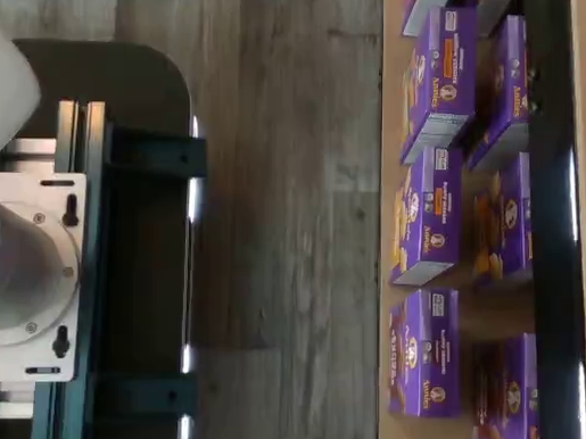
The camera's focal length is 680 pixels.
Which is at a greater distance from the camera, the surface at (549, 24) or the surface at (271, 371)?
surface at (271, 371)
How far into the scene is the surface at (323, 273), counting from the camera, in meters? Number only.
1.050
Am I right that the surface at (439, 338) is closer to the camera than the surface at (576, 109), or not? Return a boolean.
False
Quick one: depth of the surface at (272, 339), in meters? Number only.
1.023
